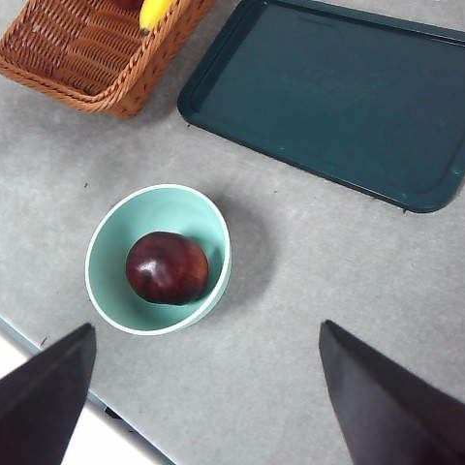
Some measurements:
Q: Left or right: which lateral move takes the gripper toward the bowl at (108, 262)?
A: Left.
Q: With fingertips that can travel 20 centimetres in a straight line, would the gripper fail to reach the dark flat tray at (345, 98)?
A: Yes.
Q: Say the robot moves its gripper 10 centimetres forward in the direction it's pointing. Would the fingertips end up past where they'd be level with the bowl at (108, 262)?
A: No.
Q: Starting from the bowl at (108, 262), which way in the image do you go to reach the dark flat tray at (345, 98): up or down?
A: Up.
